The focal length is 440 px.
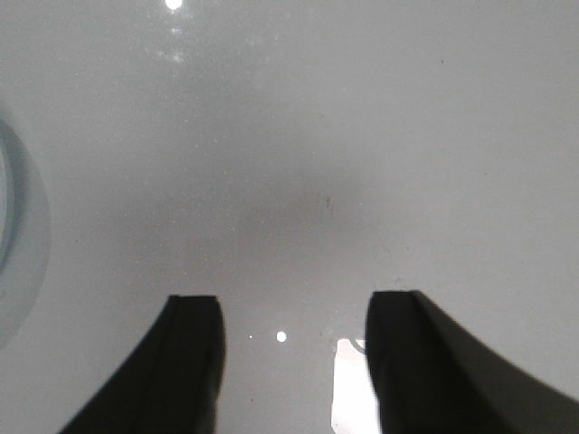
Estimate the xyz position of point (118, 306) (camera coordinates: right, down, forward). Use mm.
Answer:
(-98, 58, 261)

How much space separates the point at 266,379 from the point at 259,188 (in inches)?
4.33

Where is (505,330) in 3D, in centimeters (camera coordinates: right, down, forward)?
(12.5, 7.1, 25.6)

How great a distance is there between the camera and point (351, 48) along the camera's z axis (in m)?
0.27

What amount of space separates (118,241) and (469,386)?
22.8 cm

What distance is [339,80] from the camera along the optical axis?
26.8 cm

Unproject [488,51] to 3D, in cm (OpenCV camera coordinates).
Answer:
(12.1, -9.2, 26.8)

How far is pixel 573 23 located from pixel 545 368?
0.666 feet

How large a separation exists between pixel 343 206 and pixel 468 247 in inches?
2.98

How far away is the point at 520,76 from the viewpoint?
10.49 inches

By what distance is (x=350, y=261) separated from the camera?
26.0 cm

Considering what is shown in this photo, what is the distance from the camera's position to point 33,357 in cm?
26.0

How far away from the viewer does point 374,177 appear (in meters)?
0.26

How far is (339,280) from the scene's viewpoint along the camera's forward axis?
26.0 cm

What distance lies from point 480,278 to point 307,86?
151 millimetres

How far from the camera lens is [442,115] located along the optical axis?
0.872 feet

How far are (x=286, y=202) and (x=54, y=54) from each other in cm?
16.7

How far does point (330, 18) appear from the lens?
0.27 m
